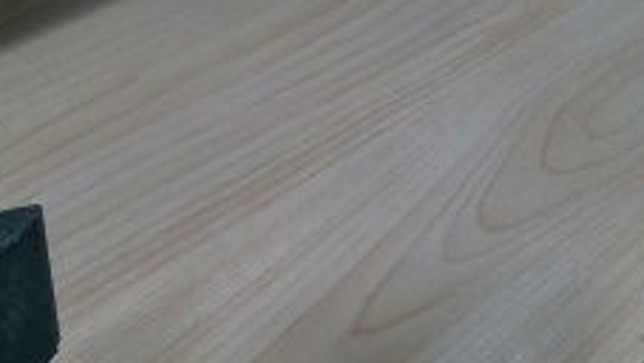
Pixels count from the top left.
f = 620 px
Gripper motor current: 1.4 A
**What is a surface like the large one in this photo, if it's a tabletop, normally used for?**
A tabletop is normally used for putting things on while working or eating.

**What's the range from the camera to the spot at (134, 134)? Use m. Number only.**
0.310

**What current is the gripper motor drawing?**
The gripper motor is drawing 1.4 A.

**Which is nearest the camera out of the wooden table at (324, 137) and the spot at (262, 15)?**
wooden table at (324, 137)

**Distance between the wooden table at (324, 137) and the spot at (503, 262) please
Use m. Number only.**
0.106

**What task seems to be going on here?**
No clear task is visible.

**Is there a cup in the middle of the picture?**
No, there isn't.

